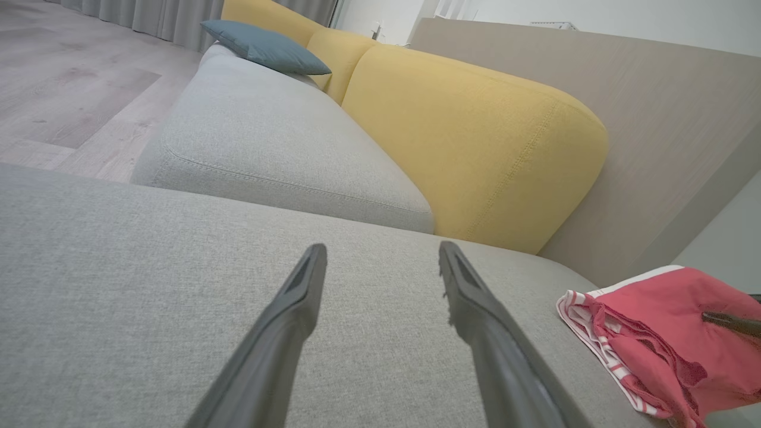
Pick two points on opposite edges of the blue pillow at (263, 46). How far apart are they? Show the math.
Physical span ≈ 65.9 cm
Edges: (202, 22), (330, 73)
Span in the image = √((330 - 202)² + (73 - 22)²) = 138 px
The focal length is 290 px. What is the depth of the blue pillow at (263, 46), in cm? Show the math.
Distance from the camera = focal length · physical span / span in the image = 290 · 65.9 / 138 = 138.5 cm
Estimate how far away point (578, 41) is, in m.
0.811
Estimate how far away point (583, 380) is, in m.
0.266
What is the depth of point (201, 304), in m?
0.176
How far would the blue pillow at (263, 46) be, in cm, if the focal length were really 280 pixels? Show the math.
Distance from the camera = focal length · physical span / span in the image = 280 · 65.9 / 138 = 133.7 cm
